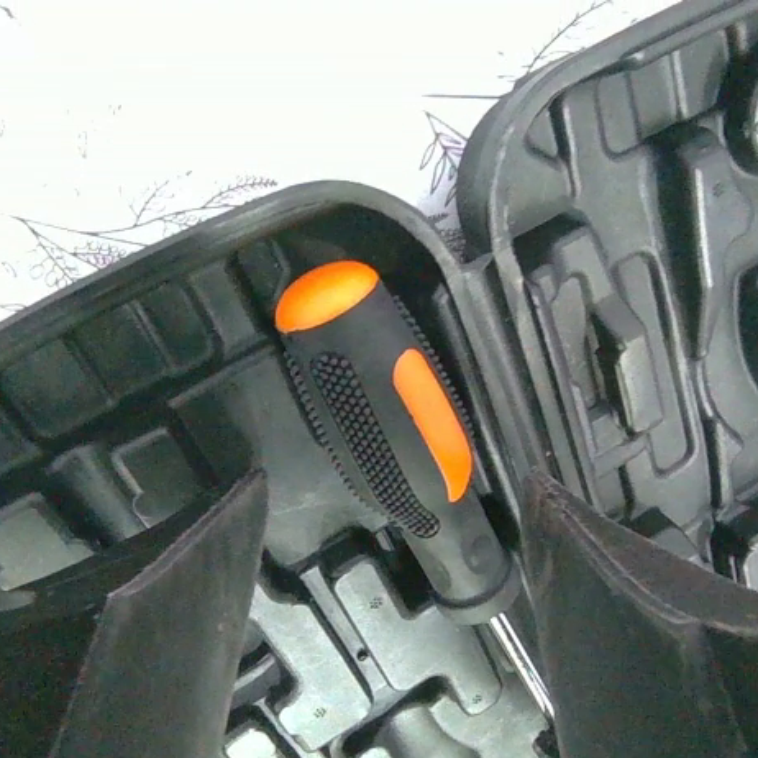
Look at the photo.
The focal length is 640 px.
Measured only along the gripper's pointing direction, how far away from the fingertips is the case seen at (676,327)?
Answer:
5.9 centimetres.
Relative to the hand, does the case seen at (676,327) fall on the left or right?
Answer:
Right.
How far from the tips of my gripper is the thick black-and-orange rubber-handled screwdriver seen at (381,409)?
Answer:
2.6 centimetres.
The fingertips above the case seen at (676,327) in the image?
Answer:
No.
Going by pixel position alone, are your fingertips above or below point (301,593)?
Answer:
Above.
